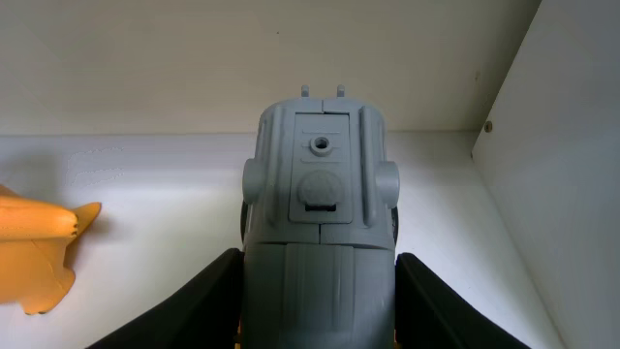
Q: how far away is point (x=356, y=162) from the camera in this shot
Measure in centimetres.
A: 9.2 centimetres.
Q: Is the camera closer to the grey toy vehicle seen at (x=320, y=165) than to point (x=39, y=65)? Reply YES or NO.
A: YES.
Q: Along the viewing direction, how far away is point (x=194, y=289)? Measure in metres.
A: 0.075 metres.
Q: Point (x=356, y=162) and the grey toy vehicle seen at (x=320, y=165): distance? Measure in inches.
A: 0.4 inches.
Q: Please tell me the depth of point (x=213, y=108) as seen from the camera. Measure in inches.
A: 10.1 inches.
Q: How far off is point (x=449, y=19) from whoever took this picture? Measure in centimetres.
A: 20.3 centimetres.
